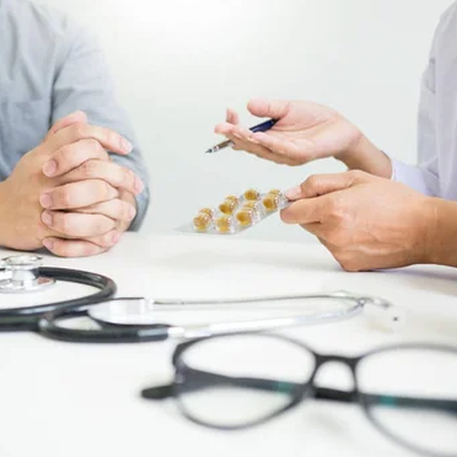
> Measure how far the black eyeglasses at (383, 387) and the shirt sleeve at (98, 103) are from each other.
1. 1.283 m
2. 0.607 m
2
> How far from the camera would you say pixel (188, 400) is?
1. 0.733 m
2. 0.161 m
3. 0.343 m
4. 0.075 m
3
> The black eyeglasses vs the shirt sleeve at (98, 103): is the first one farther from the camera?
1. Yes
2. No
2
> Distance of pixel (103, 398) from camera < 0.72 m?
1. Yes
2. No
1
> Work out how far pixel (228, 212) is from the camera's viewpoint.
1. 0.995 m
2. 0.610 m
2
> How far is pixel (375, 263) from where the picture was taken?
1. 1.813 m
2. 0.571 m
3. 0.320 m
4. 1.017 m
2
> Give an estimate of the distance between pixel (228, 212) and pixel (188, 400).
1. 0.283 m
2. 0.512 m
1
> Measure how far pixel (375, 263) and pixel (103, 398) are from each other.
1. 0.279 m
2. 0.163 m
3. 0.096 m
4. 0.056 m
1
